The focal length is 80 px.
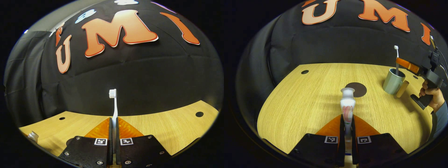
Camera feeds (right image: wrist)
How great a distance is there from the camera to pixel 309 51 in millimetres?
617

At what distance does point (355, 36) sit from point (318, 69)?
0.433 metres

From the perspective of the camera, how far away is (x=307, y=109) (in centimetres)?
29.6

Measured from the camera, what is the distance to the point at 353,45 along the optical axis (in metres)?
0.536

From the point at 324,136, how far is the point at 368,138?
0.050 m

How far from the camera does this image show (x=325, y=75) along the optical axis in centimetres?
52.2

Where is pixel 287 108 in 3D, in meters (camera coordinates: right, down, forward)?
(-0.249, 0.133, 0.298)

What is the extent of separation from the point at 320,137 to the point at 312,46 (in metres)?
0.712

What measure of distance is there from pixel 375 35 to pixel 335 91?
583 mm

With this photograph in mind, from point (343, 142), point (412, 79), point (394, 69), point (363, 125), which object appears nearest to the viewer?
point (343, 142)

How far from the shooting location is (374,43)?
1.584ft

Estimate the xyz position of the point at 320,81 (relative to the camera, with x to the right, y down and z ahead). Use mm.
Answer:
(-99, -16, 458)

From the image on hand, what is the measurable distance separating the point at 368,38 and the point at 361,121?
2.111 ft

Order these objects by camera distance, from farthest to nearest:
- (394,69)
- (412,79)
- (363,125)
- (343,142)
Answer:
(412,79), (394,69), (363,125), (343,142)

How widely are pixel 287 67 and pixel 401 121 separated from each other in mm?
980

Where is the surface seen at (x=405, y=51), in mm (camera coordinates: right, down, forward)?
(672, -395, 423)

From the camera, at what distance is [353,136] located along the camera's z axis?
0.225 ft

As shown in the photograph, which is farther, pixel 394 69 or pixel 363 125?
pixel 394 69

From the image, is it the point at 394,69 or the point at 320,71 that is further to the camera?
the point at 320,71

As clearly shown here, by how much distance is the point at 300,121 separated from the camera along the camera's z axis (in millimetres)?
248

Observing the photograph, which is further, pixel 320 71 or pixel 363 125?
pixel 320 71

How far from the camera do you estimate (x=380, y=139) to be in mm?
48

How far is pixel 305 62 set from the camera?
0.701 meters
